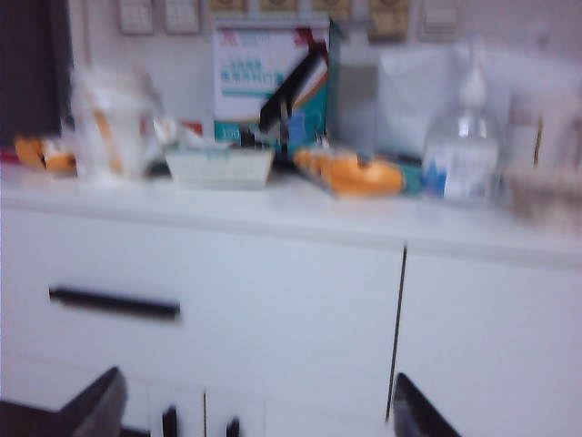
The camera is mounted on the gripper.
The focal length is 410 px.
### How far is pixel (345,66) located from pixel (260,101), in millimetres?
~210mm.

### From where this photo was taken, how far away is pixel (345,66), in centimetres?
~89.4cm.

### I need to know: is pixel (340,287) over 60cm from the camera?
No.

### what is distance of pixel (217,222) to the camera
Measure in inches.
~16.0in.

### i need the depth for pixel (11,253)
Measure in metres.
~0.469m.

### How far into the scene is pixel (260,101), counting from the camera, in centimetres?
~83.1cm.

